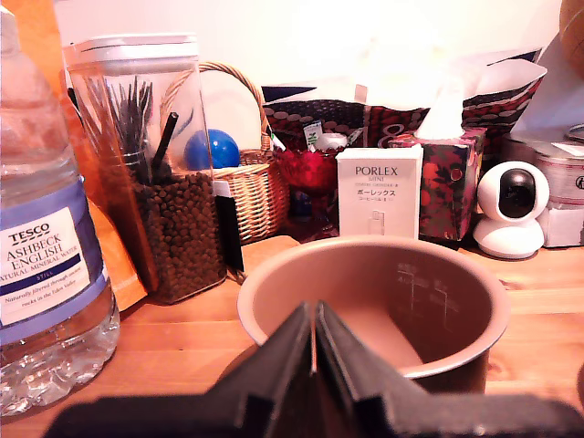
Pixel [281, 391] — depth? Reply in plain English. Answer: Maybe 3.2 in.
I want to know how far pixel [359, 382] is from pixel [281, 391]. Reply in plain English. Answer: That's roughly 0.6 in.
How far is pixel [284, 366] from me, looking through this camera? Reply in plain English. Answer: It's roughly 3.5 in from the lens.
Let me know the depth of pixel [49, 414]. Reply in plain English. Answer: Its depth is about 10.6 in.
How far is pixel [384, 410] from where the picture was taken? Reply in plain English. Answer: It's about 2.2 in away.
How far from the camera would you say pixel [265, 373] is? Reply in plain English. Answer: Pixel [265, 373] sits about 3.4 in away.
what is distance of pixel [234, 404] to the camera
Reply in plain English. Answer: It's about 2.2 in away.
